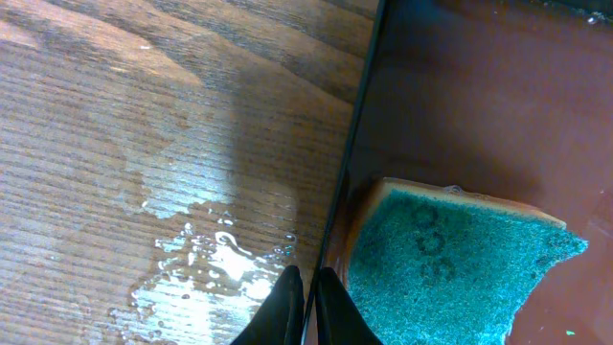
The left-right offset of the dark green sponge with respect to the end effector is 4.5 centimetres to the right.
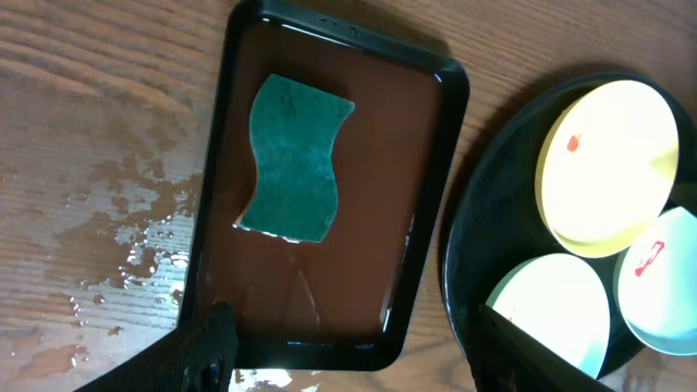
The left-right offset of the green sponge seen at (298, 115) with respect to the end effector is 3.8 centimetres to the left.
